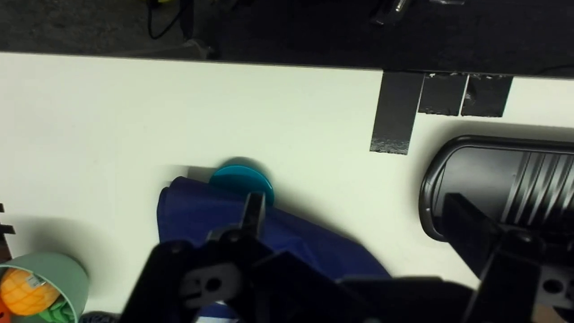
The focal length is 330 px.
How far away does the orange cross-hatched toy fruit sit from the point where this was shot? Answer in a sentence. The orange cross-hatched toy fruit sits about 53.8 cm away.
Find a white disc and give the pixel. I can't see the white disc here.
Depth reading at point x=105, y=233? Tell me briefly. Close to 56.7 cm.
